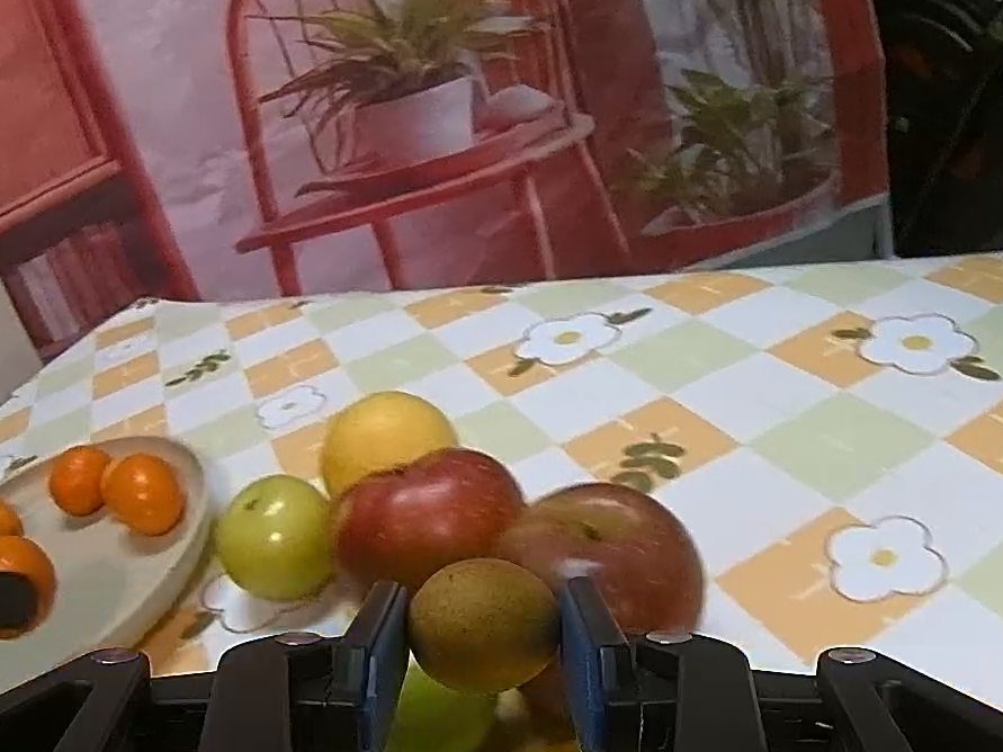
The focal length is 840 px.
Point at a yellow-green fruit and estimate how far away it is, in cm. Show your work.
Pixel: (481, 620)
Edge pixels: (483, 558), (483, 692)
Span in the image = 692 - 558 = 134 px
Physical span ≈ 2.2 cm
Distance = focal length · physical span / span in the image = 840 · 2.2 / 134 = 13.8 cm
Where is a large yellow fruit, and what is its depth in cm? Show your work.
Pixel: (382, 432)
Edge pixels: (320, 461), (437, 408)
Span in the image = √((437 - 320)² + (461 - 408)²) = 128 px
Physical span ≈ 4.9 cm
Distance = focal length · physical span / span in the image = 840 · 4.9 / 128 = 32.2 cm
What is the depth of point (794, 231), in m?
1.176
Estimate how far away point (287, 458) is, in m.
0.408
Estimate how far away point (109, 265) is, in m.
0.876
